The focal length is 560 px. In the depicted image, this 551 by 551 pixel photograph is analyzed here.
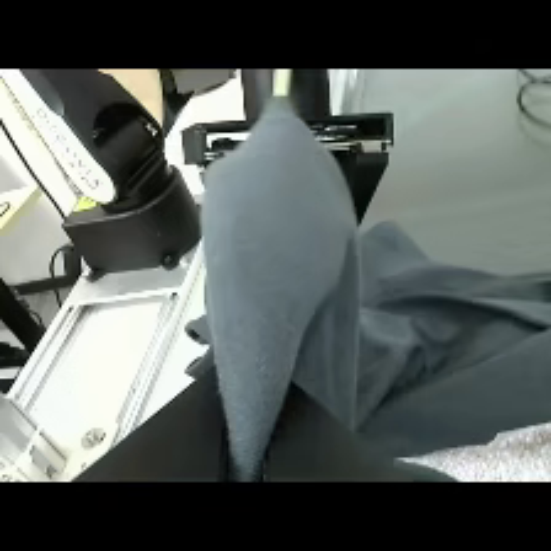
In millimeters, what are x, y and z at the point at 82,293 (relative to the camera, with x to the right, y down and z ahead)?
(-182, -13, 653)

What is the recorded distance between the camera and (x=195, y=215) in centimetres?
65.0

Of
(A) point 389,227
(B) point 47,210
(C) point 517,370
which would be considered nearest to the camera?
(C) point 517,370

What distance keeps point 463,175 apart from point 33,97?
440 mm

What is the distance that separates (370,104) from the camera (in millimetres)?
831

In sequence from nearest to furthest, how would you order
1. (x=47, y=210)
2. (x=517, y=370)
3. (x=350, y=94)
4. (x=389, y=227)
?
1. (x=517, y=370)
2. (x=389, y=227)
3. (x=350, y=94)
4. (x=47, y=210)

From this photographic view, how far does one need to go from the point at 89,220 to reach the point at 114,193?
0.204 ft

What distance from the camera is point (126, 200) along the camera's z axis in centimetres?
59.0

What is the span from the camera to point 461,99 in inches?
29.45

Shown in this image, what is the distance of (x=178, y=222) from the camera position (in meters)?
0.621

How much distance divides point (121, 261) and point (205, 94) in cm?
60.4

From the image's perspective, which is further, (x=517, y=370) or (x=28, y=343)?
(x=28, y=343)

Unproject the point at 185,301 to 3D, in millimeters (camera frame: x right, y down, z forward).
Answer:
(-56, -4, 588)

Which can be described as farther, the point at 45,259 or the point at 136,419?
the point at 45,259

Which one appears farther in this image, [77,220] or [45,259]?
[45,259]

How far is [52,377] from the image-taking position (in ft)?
1.894

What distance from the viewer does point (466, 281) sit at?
1.547 feet

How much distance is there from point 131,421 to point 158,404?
27 mm

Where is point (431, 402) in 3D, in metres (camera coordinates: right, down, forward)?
(0.126, 0.064, 0.372)

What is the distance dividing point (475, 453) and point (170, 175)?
16.83 inches

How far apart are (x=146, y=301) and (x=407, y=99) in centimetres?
48.3

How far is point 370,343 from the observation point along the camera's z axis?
0.412m

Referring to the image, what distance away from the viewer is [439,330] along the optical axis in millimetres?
421
